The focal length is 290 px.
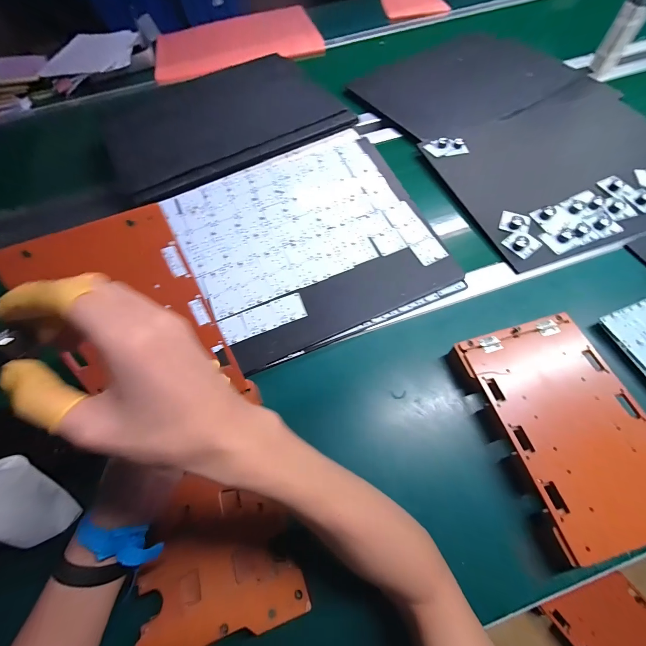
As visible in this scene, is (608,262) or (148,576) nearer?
(148,576)

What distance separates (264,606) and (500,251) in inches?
22.95

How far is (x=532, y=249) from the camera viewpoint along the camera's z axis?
1.620 feet

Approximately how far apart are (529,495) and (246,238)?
540mm

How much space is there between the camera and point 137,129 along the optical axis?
28.95 inches

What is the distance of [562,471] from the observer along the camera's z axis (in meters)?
0.32

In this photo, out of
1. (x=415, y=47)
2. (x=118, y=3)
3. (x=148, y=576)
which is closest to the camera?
(x=148, y=576)

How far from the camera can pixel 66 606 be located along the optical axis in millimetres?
240

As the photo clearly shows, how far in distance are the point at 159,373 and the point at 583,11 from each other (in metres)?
1.68

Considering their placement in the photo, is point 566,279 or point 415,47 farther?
point 415,47

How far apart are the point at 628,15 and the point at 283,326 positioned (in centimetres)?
101.9

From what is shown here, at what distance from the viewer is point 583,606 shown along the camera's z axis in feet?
1.66

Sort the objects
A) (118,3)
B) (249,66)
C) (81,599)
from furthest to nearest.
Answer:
(118,3)
(249,66)
(81,599)

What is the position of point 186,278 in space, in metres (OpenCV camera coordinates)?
(-0.148, -0.048, 0.320)

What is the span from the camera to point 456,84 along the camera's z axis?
76.8cm

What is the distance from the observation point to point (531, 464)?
1.075 feet

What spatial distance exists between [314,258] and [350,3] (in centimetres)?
120.5

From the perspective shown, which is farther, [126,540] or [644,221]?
[644,221]

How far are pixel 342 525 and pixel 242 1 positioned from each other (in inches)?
91.45

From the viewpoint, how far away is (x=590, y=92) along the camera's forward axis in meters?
0.66

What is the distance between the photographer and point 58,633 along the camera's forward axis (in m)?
0.24

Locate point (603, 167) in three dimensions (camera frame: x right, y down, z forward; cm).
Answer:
(57.0, -31.6, 59.9)

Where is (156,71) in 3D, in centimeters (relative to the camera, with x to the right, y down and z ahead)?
(-49.2, -74.5, 87.1)
